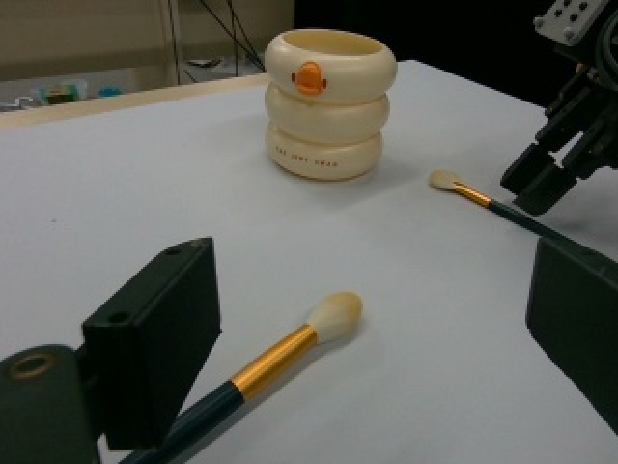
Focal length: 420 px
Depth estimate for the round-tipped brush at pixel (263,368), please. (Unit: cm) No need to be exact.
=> 19 centimeters
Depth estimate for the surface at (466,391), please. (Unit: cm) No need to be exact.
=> 20 centimeters
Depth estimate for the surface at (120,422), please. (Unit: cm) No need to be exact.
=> 7 centimeters
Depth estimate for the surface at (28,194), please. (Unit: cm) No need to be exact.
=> 31 centimeters
